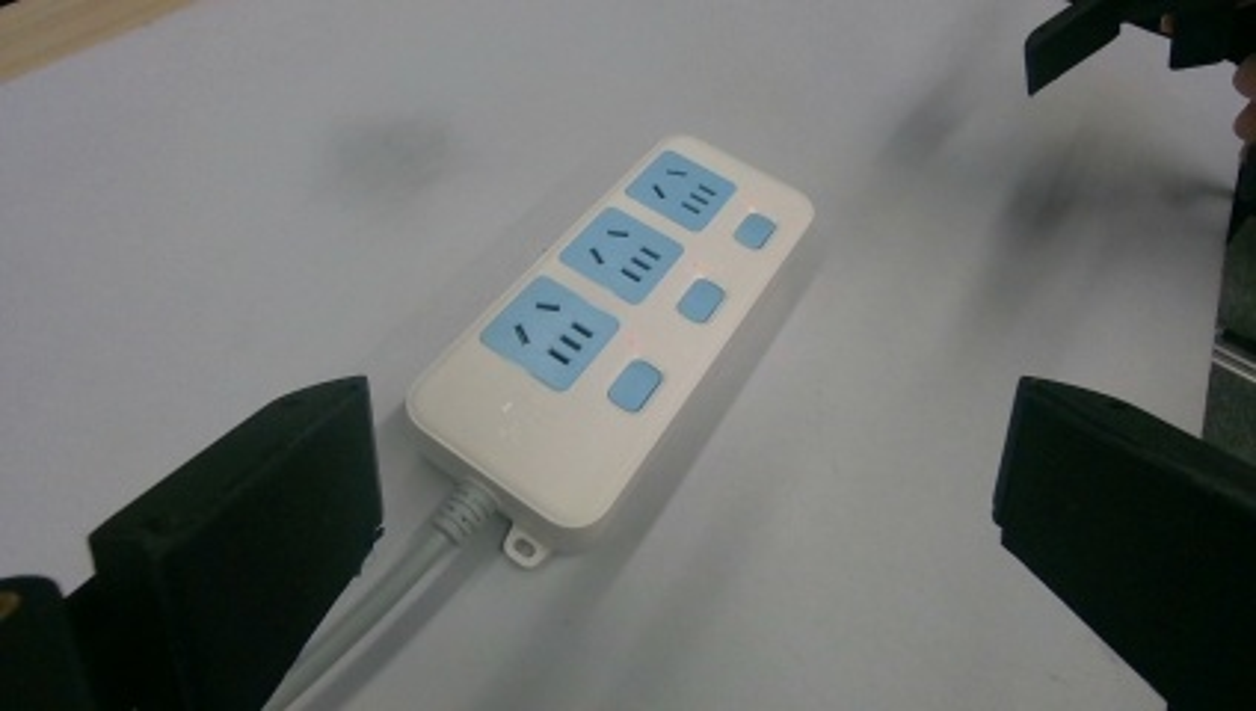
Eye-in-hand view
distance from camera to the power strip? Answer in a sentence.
I'd estimate 20 cm.

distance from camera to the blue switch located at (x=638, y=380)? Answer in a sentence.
I'd estimate 20 cm.

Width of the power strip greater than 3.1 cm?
Yes

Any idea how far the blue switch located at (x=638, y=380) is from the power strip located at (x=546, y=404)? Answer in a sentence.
They're about 3 cm apart.

